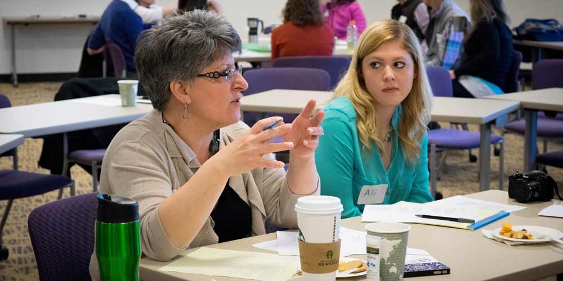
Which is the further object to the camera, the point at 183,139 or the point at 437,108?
the point at 437,108

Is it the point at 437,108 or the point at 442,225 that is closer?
the point at 442,225

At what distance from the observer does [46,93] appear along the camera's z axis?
33.7ft

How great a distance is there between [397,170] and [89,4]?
10.1 meters

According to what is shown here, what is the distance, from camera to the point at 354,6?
7.93 m

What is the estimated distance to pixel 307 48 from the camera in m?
5.80

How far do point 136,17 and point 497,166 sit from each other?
3.43 metres

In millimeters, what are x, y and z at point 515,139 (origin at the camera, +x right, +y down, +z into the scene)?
(2411, -9, 7281)

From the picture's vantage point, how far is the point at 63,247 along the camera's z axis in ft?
5.97

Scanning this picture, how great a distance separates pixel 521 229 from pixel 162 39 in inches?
43.7

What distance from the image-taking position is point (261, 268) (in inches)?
64.6

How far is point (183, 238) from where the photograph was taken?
1.70 metres

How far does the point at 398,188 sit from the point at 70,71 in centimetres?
1038

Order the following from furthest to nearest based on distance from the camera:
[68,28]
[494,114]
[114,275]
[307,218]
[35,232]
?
[68,28], [494,114], [35,232], [307,218], [114,275]

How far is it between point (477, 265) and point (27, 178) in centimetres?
260

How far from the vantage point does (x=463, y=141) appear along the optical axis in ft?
15.0

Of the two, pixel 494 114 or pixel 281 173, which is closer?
pixel 281 173

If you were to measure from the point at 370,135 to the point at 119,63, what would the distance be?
422cm

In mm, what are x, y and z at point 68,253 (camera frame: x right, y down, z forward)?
(-550, 293, 1823)

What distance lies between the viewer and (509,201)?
7.55 ft

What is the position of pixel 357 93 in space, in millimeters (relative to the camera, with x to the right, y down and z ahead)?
(292, -182, 2705)

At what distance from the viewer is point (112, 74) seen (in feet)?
22.7

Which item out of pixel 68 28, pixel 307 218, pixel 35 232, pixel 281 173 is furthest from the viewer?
pixel 68 28
